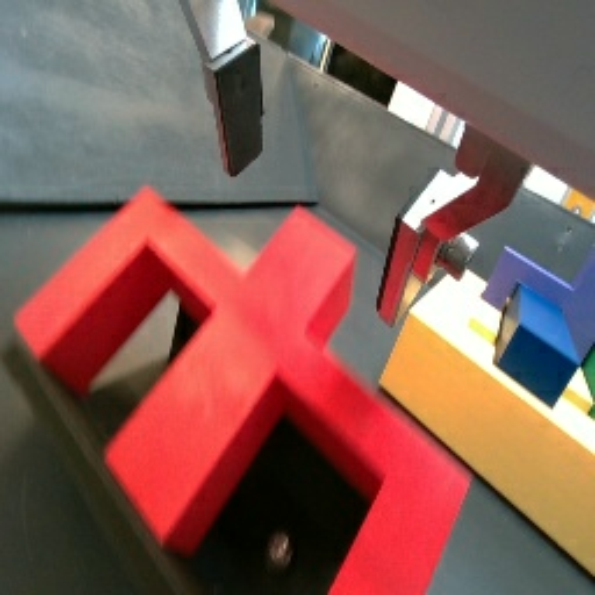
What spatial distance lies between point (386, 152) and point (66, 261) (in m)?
0.46

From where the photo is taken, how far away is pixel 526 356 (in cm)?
23.3

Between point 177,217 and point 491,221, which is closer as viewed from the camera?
point 177,217

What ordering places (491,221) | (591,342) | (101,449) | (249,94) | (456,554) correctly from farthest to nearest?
1. (491,221)
2. (591,342)
3. (456,554)
4. (249,94)
5. (101,449)

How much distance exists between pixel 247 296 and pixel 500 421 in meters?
0.19

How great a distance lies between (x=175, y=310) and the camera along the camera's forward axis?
0.24 metres

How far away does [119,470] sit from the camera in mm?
114

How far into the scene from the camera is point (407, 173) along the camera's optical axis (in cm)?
54.3

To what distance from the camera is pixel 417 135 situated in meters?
0.54

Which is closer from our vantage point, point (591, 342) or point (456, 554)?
point (456, 554)

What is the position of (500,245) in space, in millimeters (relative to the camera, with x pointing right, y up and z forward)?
(286, 53, 491)

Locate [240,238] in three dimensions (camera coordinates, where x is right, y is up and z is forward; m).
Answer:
(-0.053, 0.046, 0.380)

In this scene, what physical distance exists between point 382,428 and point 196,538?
7.0cm

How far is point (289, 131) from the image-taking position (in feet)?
1.88

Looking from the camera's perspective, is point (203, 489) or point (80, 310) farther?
point (80, 310)

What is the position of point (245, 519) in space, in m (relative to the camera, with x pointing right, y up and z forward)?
(-0.019, -0.069, 0.149)

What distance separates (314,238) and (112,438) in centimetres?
10.5

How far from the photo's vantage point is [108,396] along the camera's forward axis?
6.50 inches

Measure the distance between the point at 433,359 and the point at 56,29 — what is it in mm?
353

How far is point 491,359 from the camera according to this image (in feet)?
0.83

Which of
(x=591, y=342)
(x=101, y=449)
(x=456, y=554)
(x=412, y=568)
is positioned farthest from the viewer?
(x=591, y=342)

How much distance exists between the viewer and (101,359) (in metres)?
0.16
